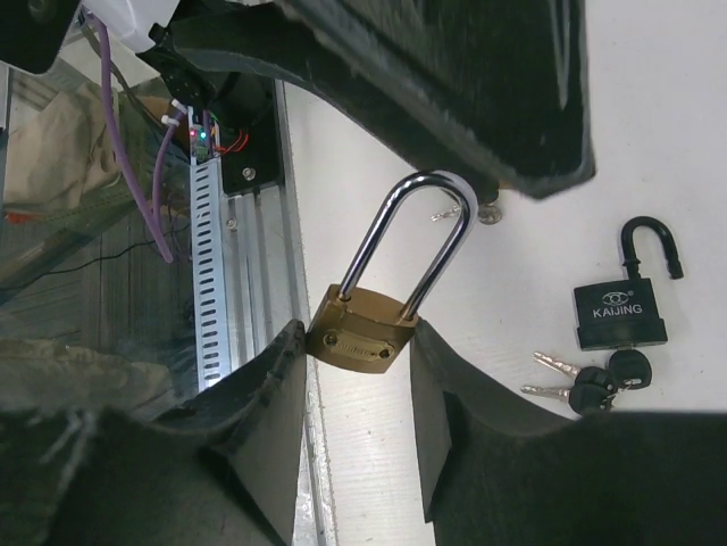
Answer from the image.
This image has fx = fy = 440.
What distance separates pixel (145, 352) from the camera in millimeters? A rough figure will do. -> 759 millimetres
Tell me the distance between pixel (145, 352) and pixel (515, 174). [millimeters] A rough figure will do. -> 807 millimetres
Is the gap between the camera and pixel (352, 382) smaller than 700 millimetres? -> yes
